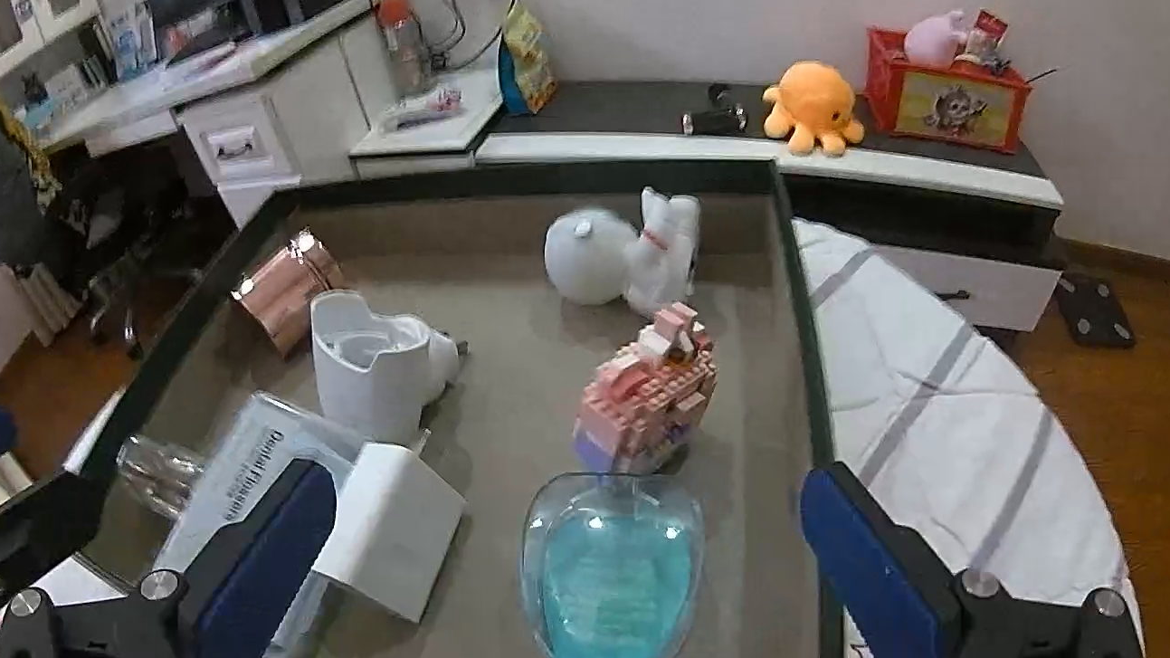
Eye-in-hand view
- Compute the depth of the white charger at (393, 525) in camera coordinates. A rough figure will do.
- Somewhere near 16 cm.
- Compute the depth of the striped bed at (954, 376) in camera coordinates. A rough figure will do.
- Somewhere near 20 cm.
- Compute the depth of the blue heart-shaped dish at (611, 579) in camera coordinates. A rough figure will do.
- Somewhere near 16 cm.
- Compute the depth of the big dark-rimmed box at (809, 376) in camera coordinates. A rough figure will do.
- Somewhere near 16 cm.
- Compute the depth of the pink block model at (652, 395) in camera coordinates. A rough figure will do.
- Somewhere near 17 cm.
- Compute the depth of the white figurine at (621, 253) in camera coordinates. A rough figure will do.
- Somewhere near 23 cm.
